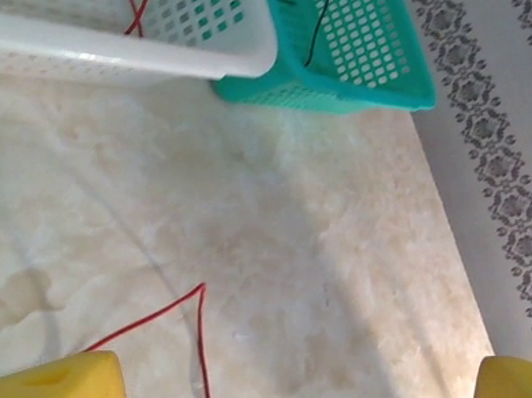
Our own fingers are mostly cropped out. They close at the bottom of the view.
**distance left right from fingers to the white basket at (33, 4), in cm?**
left by 17.4

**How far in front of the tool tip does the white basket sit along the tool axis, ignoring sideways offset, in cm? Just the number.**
29.4

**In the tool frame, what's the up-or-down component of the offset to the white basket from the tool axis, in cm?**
up by 2.6

